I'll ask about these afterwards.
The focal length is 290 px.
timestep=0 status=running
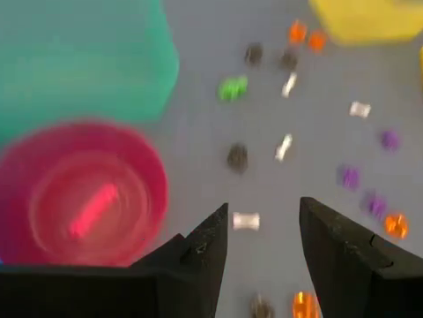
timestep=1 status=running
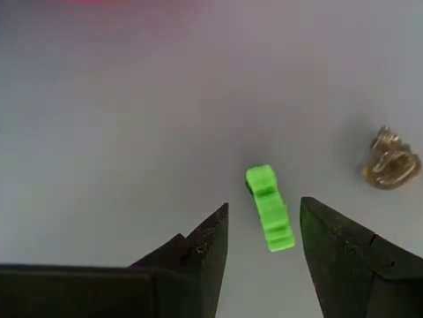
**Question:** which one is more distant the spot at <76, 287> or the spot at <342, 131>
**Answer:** spot at <342, 131>

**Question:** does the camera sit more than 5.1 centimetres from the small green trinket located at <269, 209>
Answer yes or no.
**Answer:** Yes.

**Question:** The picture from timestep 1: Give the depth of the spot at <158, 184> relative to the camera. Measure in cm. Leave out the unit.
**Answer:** 13

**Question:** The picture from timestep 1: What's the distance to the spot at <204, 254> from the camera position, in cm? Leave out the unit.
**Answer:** 6

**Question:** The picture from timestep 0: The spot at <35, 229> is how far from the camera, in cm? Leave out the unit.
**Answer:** 23

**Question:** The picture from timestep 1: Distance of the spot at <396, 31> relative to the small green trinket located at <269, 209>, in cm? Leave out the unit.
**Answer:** 9

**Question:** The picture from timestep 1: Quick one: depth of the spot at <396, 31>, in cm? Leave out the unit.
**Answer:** 11

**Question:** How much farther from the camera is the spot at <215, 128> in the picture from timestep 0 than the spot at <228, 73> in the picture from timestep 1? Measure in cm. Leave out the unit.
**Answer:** 18

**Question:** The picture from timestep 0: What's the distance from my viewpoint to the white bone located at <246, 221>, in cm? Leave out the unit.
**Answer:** 26

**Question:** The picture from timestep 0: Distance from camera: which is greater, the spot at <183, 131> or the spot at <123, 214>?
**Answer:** spot at <183, 131>

